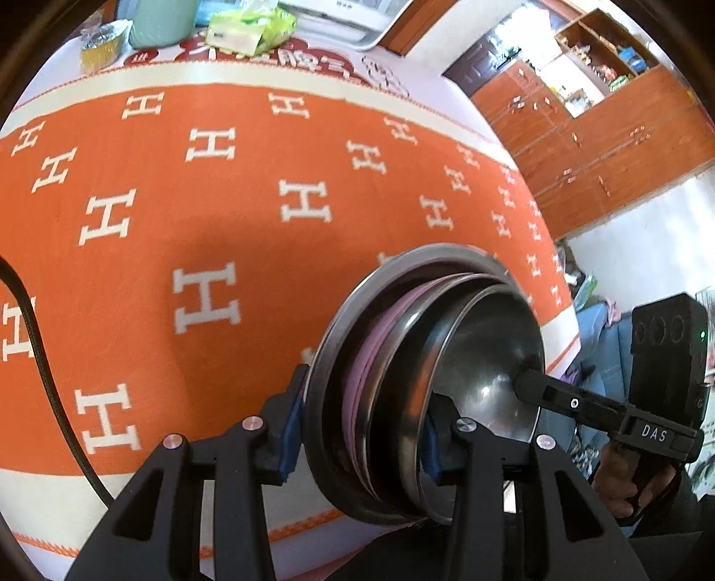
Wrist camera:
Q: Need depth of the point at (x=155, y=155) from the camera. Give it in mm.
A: ~167 mm
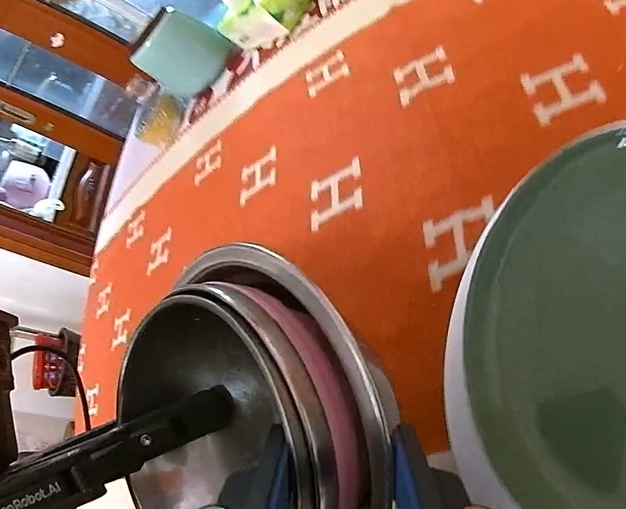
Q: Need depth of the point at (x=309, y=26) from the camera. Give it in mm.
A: ~453 mm
